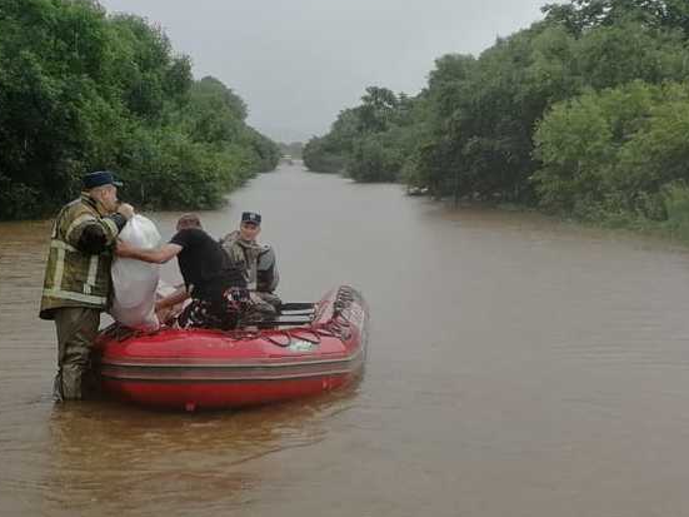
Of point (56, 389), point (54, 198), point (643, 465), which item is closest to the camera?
point (643, 465)

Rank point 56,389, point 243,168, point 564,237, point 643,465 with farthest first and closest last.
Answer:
point 243,168 → point 564,237 → point 56,389 → point 643,465

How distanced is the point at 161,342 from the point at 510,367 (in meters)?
3.56

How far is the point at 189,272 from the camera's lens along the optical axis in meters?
8.64

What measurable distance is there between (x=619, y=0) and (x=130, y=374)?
39.7m

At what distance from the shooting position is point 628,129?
29.2 m

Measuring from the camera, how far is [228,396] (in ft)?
26.0

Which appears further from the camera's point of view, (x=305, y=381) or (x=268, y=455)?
(x=305, y=381)

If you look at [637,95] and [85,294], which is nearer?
[85,294]

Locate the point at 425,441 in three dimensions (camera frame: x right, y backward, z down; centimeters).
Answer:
(55, -734, 124)

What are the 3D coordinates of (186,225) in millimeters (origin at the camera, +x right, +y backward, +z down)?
(-1270, -8604, -260)

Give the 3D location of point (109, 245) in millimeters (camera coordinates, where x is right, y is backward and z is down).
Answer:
(-1734, -7839, -92)

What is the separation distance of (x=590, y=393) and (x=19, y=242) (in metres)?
16.6

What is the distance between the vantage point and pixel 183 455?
22.6 feet

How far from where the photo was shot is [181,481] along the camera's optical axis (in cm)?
632

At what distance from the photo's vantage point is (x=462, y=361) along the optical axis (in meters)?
10.3

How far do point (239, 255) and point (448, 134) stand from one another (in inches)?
1231

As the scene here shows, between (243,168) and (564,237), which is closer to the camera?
(564,237)

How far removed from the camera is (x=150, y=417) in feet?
25.6

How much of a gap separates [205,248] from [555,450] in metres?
3.15

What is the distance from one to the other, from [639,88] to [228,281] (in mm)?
23076

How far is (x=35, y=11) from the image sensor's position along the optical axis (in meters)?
28.9

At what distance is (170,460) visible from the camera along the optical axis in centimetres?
677
